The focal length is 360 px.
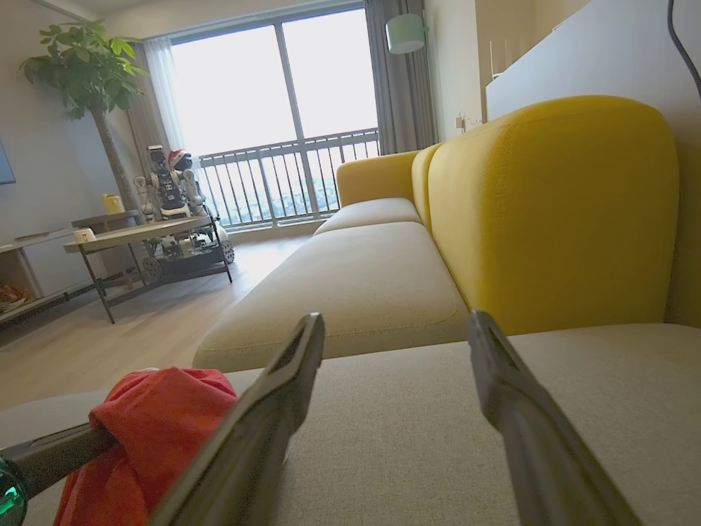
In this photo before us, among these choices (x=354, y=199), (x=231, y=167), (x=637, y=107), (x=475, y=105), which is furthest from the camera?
(x=231, y=167)

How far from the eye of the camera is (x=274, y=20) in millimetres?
3788

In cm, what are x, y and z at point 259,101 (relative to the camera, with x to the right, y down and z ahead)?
(-93.8, -168.8, 402.7)

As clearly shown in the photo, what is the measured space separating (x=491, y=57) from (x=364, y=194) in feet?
4.782

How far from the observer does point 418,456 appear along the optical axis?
0.282 m

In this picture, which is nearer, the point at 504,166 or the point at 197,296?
the point at 504,166

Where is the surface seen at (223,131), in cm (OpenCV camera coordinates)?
(-134.9, -140.4, 415.8)

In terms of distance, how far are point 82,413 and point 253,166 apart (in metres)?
3.972

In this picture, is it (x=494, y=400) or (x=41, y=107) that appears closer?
(x=494, y=400)

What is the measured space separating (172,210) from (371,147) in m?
2.029

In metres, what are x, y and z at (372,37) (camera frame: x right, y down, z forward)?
(0.209, -2.098, 3.502)

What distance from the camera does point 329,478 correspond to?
28.1 centimetres

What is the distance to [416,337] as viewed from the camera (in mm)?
650

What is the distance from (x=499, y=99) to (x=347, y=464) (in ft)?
5.269

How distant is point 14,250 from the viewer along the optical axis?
2254 mm

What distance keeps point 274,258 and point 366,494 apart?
2.879 metres

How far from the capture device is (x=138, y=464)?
0.752ft

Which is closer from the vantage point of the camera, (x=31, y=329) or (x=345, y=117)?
(x=31, y=329)

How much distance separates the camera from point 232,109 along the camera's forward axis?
4.088 metres

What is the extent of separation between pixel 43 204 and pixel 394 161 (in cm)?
263.7

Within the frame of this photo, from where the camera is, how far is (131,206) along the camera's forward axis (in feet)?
11.288

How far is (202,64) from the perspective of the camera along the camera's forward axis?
4.017m

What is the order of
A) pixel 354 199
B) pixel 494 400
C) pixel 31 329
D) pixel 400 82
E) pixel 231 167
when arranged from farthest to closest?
pixel 231 167, pixel 400 82, pixel 354 199, pixel 31 329, pixel 494 400
